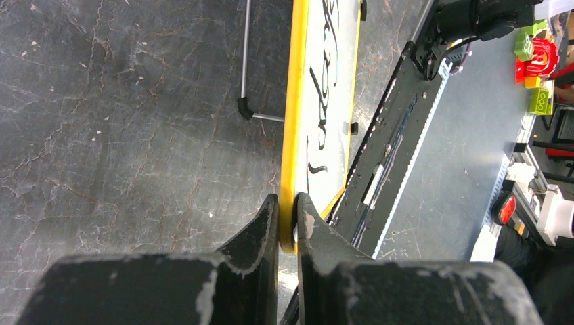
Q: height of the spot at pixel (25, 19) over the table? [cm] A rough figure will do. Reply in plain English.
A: Measured up from the table, the spot at pixel (25, 19) is at 0 centimetres.
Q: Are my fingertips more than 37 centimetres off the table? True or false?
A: false
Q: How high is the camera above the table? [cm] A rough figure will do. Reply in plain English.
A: The lens's height over the table is 30 centimetres.
